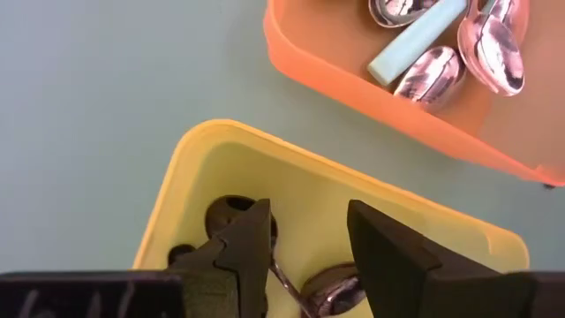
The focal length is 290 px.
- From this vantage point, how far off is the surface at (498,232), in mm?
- 149 millimeters
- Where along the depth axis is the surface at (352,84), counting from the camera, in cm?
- 13.5 centimeters
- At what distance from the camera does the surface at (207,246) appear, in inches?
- 2.7 inches
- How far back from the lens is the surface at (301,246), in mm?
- 190 millimeters
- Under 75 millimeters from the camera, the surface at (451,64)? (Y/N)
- N
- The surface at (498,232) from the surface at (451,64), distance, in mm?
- 108 millimeters
